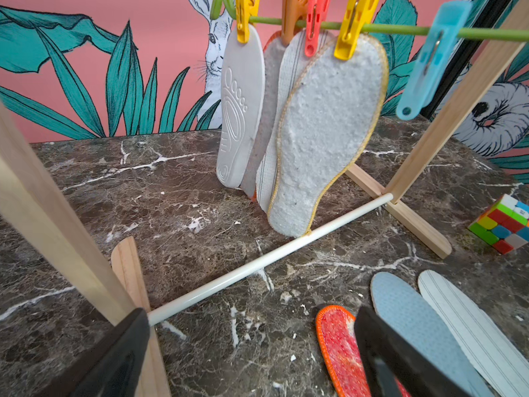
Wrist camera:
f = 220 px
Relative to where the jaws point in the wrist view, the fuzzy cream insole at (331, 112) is 60 millimeters up.
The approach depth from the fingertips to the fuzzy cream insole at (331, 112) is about 132 millimeters.
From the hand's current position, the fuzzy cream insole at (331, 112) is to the right.
